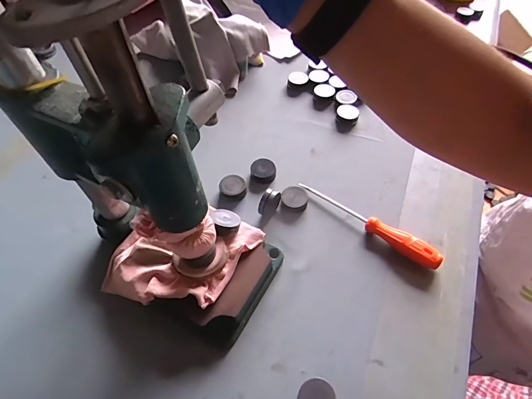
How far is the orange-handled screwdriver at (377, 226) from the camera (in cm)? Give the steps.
Opposite edges: (297, 185), (443, 258)
Physical size parallel to the image plane ~ 19.3 cm
Size in pixels = sqrt((443 - 297)**2 + (258 - 185)**2) = 163 px
Focal length ~ 350 px
Depth = focal length * physical size / size in pixels = 350 * 19.3 / 163 = 41.4 cm
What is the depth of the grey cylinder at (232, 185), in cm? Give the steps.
Opposite edges: (218, 187), (247, 187)
Physical size parallel to the image plane ~ 3.6 cm
Size in pixels = 247 - 218 = 29 px
Depth = focal length * physical size / size in pixels = 350 * 3.6 / 29 = 43.4 cm
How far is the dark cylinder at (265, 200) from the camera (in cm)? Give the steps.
Opposite edges: (271, 188), (261, 214)
Physical size parallel to the image plane ~ 3.3 cm
Size in pixels = sqrt((271 - 261)**2 + (214 - 188)**2) = 28 px
Depth = focal length * physical size / size in pixels = 350 * 3.3 / 28 = 41.2 cm
